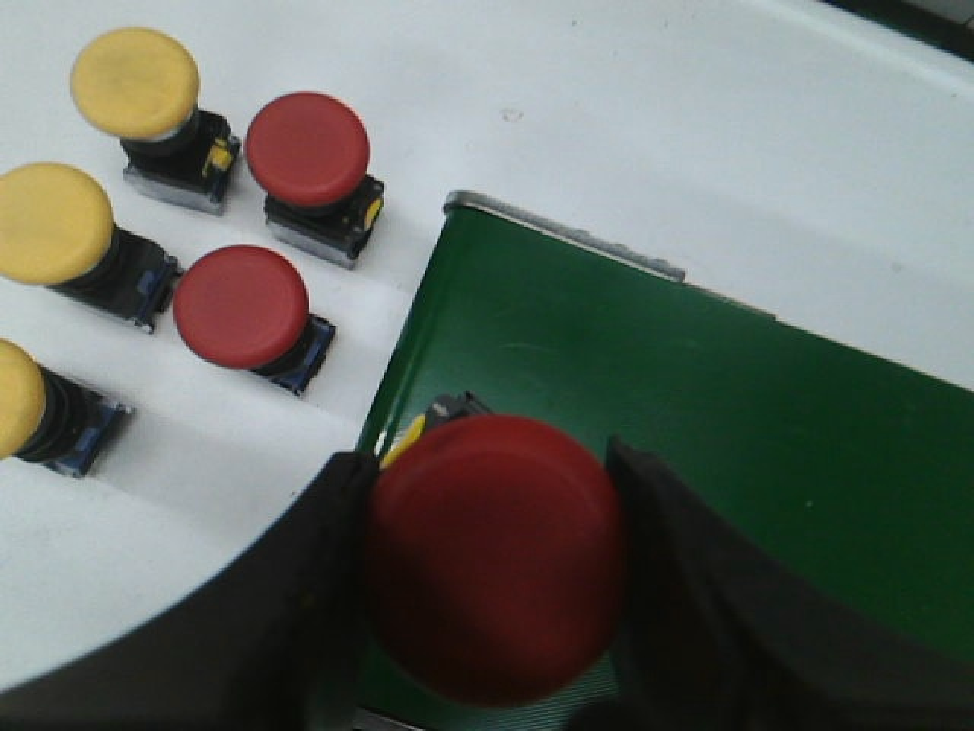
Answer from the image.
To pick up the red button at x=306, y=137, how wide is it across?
I'd put it at 3.7 centimetres.

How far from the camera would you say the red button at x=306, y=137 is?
23.3 centimetres or so.

